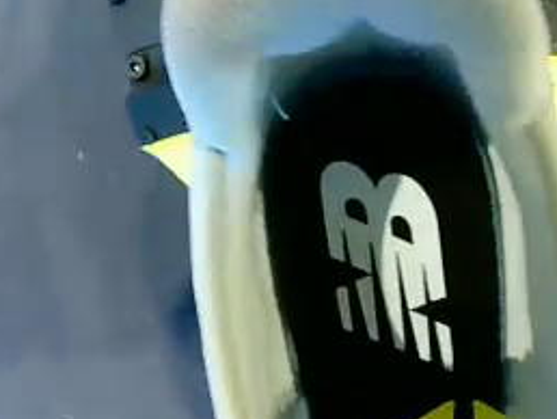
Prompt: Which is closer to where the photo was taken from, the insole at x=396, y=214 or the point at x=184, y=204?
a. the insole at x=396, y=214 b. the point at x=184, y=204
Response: a

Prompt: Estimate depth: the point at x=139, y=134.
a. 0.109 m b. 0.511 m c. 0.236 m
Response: a

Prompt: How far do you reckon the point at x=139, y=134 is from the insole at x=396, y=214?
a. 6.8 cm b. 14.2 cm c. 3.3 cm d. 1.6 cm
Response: a

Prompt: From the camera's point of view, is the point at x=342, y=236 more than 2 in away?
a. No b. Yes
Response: b

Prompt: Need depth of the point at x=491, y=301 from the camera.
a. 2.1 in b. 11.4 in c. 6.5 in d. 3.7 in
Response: d

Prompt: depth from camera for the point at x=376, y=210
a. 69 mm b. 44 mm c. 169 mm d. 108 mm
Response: d

